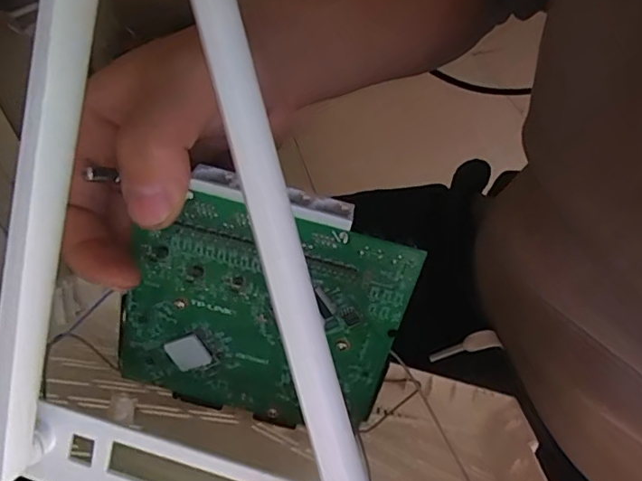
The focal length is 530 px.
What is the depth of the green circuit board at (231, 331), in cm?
20.6
